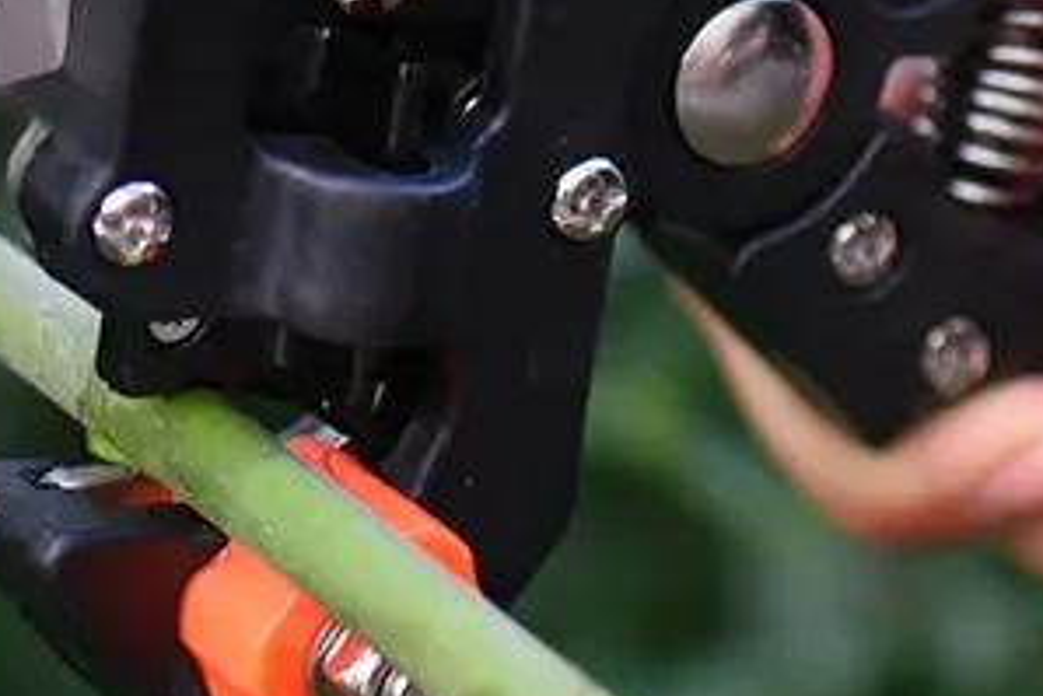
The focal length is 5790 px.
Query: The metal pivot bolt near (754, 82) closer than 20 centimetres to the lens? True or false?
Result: false
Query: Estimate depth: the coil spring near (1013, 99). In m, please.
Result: 0.554 metres
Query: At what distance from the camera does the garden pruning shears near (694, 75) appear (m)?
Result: 0.519 metres
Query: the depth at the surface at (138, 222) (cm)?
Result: 46.2 centimetres
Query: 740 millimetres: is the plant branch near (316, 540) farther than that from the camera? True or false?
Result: false
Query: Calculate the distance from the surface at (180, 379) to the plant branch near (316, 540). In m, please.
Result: 0.023 metres
